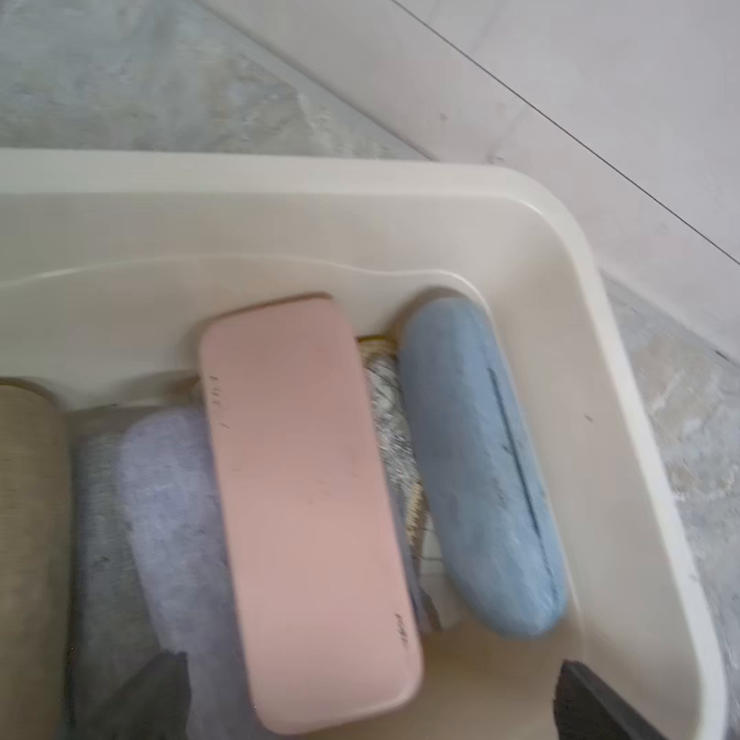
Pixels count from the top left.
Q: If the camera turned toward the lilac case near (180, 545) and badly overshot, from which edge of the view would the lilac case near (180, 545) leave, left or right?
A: Right
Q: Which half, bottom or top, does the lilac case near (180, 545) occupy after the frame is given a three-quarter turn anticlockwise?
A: Top
